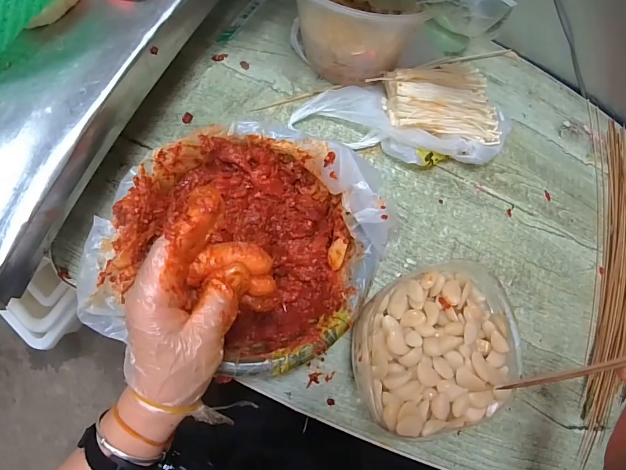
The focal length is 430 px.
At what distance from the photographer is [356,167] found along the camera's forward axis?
33.4cm

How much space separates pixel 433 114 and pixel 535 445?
38.2cm

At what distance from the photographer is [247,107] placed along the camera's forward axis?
45.3cm

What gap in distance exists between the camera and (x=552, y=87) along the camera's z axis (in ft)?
1.774

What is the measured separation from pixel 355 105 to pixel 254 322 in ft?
0.828

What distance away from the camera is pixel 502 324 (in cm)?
35.4

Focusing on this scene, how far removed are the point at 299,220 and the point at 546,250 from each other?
11.98 inches

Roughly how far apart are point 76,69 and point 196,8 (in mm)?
154

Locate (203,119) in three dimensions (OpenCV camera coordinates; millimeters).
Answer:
(-118, -128, 444)

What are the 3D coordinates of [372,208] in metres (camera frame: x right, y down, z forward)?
(0.046, -0.021, 0.330)

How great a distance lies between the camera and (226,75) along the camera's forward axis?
18.23 inches

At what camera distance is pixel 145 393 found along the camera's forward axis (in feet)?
0.820

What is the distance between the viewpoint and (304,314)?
367 mm

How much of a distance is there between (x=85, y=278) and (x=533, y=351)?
17.92 inches

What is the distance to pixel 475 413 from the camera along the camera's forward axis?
0.324 metres

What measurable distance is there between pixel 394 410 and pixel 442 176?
258 mm

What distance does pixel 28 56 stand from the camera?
0.311 metres

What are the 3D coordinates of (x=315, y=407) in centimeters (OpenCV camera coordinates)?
(0.7, 15.9, 37.1)
